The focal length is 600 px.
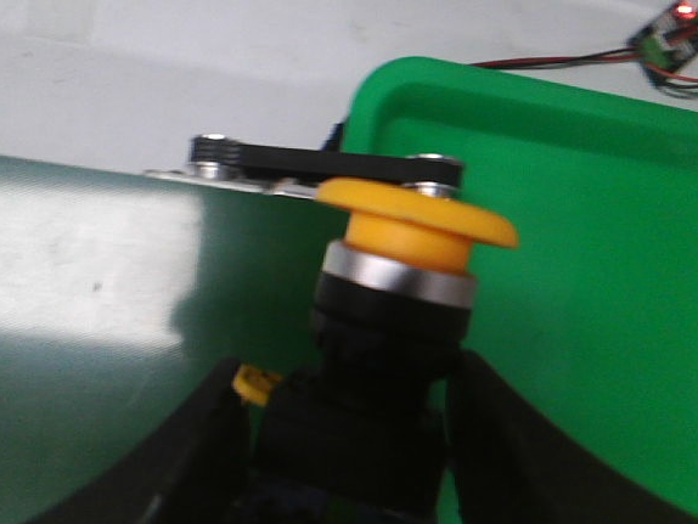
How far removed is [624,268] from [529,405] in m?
0.279

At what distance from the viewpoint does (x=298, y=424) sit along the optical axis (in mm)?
101

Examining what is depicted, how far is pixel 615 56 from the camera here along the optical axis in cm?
35.4

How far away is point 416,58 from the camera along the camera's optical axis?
29.8 cm

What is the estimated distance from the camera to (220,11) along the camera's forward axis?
309 millimetres

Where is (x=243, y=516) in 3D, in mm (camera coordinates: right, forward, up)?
(-12, 68, -28)

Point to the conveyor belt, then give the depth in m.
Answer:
(103, 277), 0.222 m

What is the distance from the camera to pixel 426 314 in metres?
0.103

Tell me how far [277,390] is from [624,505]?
53mm

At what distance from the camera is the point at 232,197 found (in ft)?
0.769

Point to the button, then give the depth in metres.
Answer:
[403, 326], 0.102 metres

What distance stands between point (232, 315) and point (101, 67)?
15.3 cm

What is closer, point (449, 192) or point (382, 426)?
point (382, 426)

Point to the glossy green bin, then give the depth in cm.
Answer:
[591,265], 34.0 cm

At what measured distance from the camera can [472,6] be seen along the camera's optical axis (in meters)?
0.339

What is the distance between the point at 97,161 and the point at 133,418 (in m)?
0.132

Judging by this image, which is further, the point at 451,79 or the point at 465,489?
the point at 451,79

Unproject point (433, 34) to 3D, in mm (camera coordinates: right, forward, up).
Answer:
(47, 333, 127)

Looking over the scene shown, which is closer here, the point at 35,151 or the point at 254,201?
the point at 254,201

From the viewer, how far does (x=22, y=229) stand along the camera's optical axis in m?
0.218
